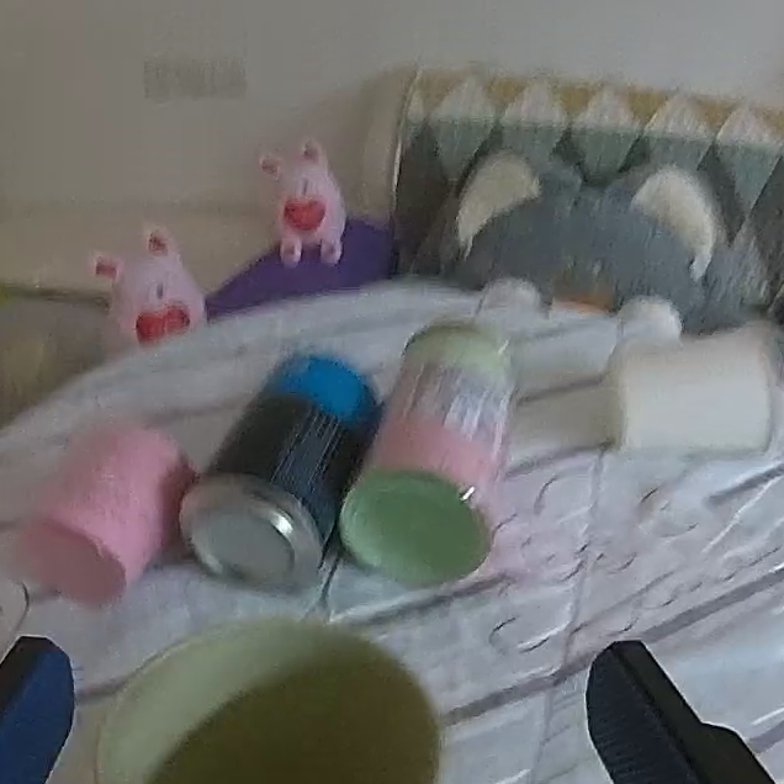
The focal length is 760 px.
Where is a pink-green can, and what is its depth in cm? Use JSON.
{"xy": [412, 515], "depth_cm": 31.3}
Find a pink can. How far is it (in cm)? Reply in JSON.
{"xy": [104, 515], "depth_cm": 31.1}
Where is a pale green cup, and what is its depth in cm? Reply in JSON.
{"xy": [268, 759], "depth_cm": 21.2}
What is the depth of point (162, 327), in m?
0.75
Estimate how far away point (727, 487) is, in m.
0.36
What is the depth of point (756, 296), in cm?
93.1
